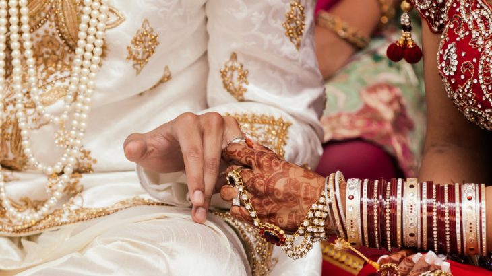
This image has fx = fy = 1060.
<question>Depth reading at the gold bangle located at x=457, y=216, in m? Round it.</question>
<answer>about 0.98 m</answer>
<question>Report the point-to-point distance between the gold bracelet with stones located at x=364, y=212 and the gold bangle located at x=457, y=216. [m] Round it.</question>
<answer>about 0.09 m</answer>
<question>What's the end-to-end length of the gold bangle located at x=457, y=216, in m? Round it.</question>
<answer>about 0.07 m</answer>
